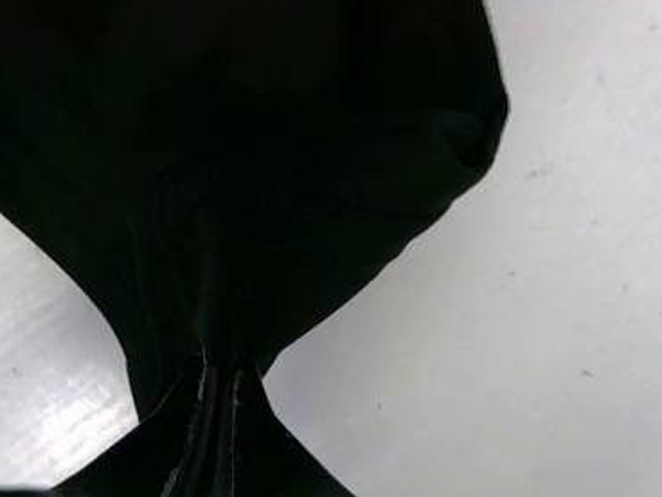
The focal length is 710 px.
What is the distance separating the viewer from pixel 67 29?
0.197 meters

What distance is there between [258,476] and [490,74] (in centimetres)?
17.8

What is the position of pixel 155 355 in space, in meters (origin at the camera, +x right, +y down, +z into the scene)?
(-0.054, 0.033, 0.212)

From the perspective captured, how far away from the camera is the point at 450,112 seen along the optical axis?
0.747 feet

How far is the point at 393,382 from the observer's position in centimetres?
24.3

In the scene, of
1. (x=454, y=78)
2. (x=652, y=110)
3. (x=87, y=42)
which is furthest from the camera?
(x=652, y=110)

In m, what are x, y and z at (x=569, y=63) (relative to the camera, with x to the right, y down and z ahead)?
(0.076, -0.059, 0.240)

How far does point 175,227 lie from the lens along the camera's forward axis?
0.205 meters

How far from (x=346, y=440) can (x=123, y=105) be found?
0.132 m

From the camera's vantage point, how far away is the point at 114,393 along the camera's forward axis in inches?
8.49

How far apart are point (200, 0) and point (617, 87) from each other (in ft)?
0.459

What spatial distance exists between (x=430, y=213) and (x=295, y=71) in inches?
2.47

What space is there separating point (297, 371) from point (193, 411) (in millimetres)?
128

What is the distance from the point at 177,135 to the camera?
21.1 cm

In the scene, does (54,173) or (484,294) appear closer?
(54,173)

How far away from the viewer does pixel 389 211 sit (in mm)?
226

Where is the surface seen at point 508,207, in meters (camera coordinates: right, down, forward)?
(0.058, -0.013, 0.243)

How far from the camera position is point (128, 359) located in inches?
8.40

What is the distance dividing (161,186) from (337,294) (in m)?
0.064

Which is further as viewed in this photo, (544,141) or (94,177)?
(544,141)

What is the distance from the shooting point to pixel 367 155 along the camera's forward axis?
0.221m

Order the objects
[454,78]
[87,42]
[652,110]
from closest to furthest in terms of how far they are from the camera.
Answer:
[87,42]
[454,78]
[652,110]

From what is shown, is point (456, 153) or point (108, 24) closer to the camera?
point (108, 24)
